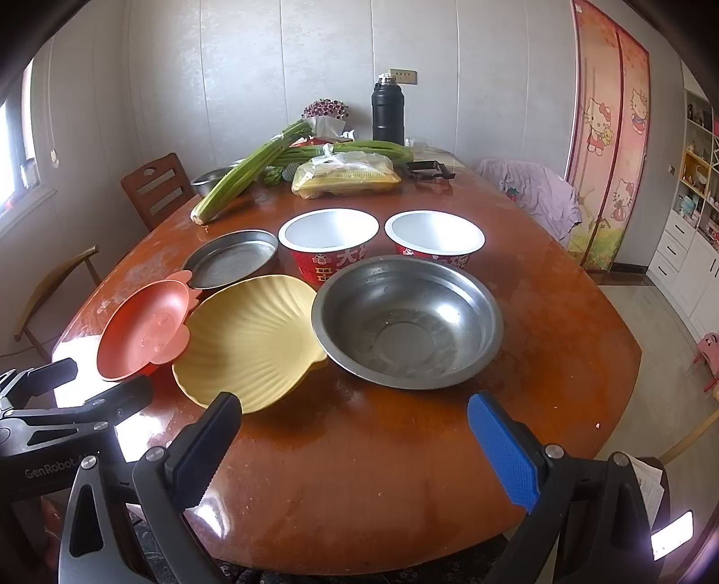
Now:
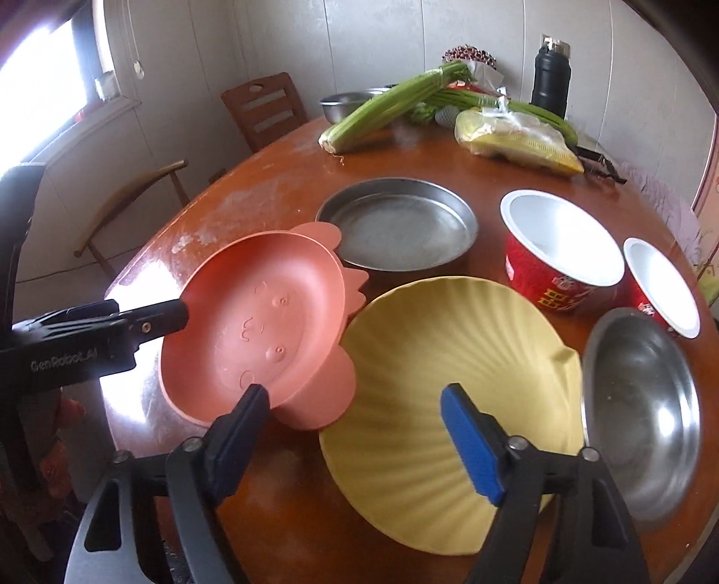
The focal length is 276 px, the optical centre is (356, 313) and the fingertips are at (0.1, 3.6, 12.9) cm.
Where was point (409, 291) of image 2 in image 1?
[224, 293]
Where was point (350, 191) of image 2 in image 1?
[204, 248]
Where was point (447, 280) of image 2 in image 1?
[246, 282]
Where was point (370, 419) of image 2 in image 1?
[205, 363]
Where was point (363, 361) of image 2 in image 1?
[199, 334]
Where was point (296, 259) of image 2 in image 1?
[169, 295]
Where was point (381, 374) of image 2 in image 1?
[211, 341]
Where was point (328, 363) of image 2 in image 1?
[177, 333]
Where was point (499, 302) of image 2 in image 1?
[281, 286]
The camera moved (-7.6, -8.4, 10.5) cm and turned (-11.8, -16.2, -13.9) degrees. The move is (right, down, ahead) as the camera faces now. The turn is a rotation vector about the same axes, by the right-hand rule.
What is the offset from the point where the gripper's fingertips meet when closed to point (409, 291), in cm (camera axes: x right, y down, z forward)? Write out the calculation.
Same point in image 1: (224, 293)
Lens distortion: too large to triangulate
Depth: about 16.4 cm
Right of the camera = (x - centre x) * depth / focal length = (409 - 356) * 16.4 / 276 = 3.1 cm
Down from the camera = (y - centre y) * depth / focal length = (291 - 313) * 16.4 / 276 = -1.3 cm
From the fingertips = (right, down, depth) - fingertips = (3.1, -1.3, 16.4) - (0.1, 3.6, 12.9) = (3.0, -4.9, 3.5) cm
Between the fingers? no
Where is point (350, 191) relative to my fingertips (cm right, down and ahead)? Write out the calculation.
Same point in image 1: (204, 248)
Lens distortion: too large to triangulate
Depth: about 25.4 cm
Right of the camera: about -0.6 cm
Down from the camera: about -12.1 cm
From the fingertips = (right, down, depth) - fingertips = (-0.6, -12.1, 25.4) - (0.1, 3.6, 12.9) = (-0.7, -15.7, 12.5) cm
Between the fingers? no
